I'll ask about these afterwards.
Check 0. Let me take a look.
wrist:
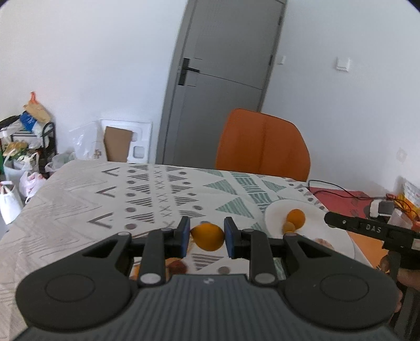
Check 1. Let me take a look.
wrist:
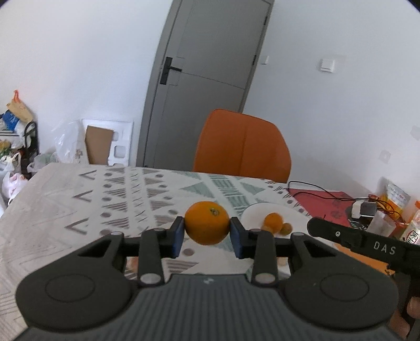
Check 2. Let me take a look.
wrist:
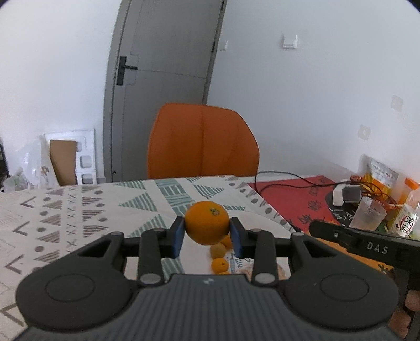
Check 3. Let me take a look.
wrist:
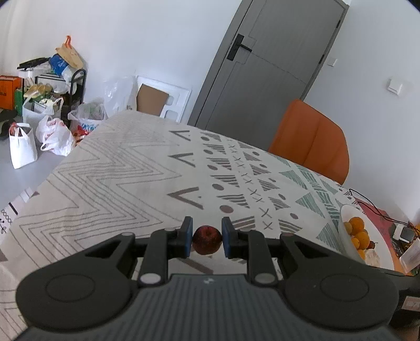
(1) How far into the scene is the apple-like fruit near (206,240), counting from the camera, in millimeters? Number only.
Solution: 127
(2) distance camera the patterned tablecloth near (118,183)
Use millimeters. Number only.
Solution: 214
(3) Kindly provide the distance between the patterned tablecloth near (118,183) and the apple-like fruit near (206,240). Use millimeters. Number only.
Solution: 141
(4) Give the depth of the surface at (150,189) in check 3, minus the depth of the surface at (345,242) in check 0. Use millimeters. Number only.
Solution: -81
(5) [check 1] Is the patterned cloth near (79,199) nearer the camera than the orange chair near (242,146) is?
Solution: yes
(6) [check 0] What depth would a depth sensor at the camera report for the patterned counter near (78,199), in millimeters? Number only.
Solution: 305
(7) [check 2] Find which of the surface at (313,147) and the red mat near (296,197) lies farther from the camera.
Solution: surface at (313,147)
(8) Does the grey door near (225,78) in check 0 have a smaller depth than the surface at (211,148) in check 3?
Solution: no
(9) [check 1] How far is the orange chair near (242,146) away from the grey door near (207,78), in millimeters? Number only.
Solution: 979
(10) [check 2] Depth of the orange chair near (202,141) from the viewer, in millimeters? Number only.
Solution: 773
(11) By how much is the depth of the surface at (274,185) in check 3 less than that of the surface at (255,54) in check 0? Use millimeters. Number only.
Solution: 1110
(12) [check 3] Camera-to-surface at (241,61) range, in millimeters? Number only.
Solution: 1339
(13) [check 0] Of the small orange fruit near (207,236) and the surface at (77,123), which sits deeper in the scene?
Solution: surface at (77,123)
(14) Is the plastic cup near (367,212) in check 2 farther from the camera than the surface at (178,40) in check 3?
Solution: no
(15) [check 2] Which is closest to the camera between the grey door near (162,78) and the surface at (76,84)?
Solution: surface at (76,84)
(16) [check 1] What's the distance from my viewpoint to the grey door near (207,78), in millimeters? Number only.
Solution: 1515
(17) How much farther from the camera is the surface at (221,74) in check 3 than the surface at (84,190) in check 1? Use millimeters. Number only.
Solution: 1062
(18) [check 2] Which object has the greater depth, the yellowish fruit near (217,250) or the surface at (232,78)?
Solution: surface at (232,78)
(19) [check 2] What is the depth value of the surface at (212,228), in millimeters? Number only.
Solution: 125
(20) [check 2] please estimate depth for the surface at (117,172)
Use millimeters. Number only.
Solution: 1579
